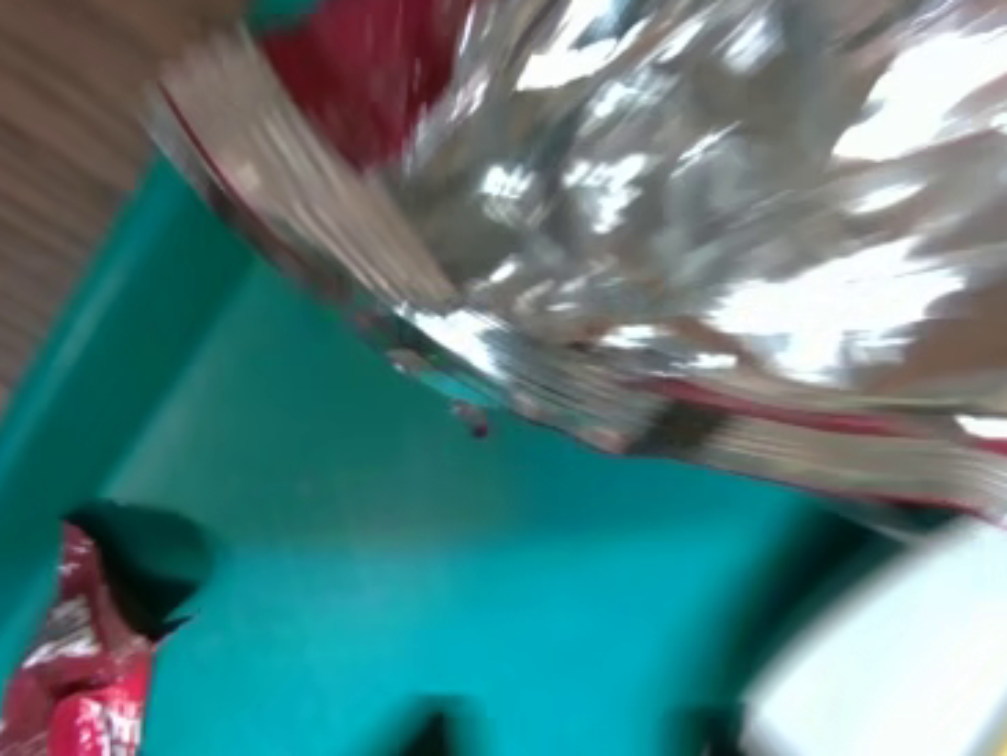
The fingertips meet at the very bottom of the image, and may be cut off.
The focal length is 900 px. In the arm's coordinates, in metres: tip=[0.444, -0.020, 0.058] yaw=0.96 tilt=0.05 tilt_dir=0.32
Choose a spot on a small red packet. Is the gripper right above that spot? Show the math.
Small red packet: pixel (64, 746)
Going straight down, the gripper lands at: (559, 463)
Gap right in the picture ≈ -0.092 m
Gap up in the picture ≈ -0.057 m
Picture right, in the arm's axes = (cos(yaw), sin(yaw)) = (cos(0.96), sin(0.96)) = (0.574, 0.819)
Picture up, in the arm's axes = (-sin(yaw), cos(yaw)) = (-0.819, 0.574)
Move = gap right × picture right + gap up × picture up = -0.092 × (0.574, 0.819) + (-0.057) × (-0.819, 0.574) = (-0.006, -0.108) m
New position = tip + move = (0.444, -0.020) + (-0.006, -0.108) = (0.438, -0.128) m
Distance to move = √((-0.006)² + (-0.108)²) = 0.108 m
Lined up (within 0.02 m)? 0.108 ≥ 0.02, so no
